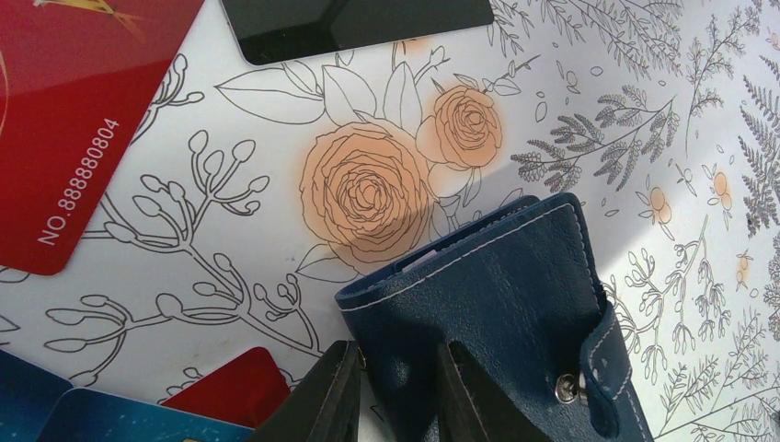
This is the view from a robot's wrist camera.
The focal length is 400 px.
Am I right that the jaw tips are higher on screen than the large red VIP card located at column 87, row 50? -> No
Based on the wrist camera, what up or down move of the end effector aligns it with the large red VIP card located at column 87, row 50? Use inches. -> 2.7 inches up
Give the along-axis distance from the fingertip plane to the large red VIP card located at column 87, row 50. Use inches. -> About 0.5 inches
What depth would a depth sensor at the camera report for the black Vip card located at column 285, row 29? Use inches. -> About 3.9 inches
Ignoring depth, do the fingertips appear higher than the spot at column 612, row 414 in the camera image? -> Yes
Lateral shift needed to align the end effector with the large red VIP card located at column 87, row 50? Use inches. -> 2.5 inches to the left
